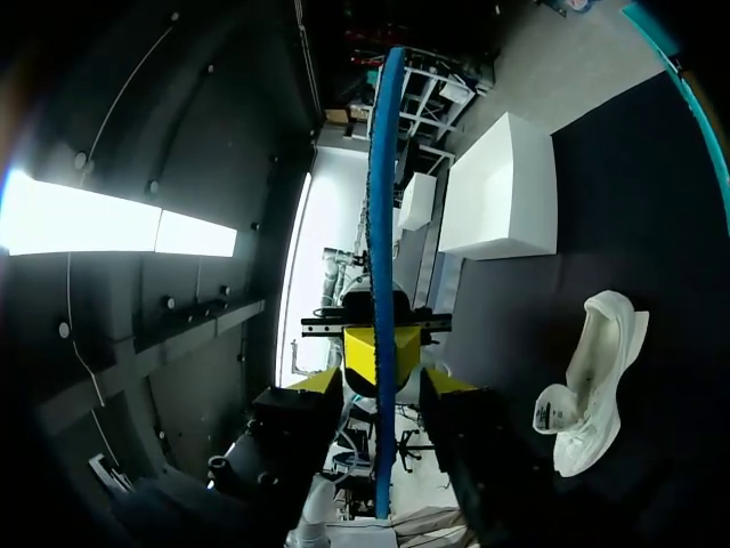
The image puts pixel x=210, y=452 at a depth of 2.66 metres.
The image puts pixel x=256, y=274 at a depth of 4.61 metres.
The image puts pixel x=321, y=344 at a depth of 4.73 metres.
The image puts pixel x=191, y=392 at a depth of 2.47 metres.
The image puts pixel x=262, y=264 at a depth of 4.61 metres.
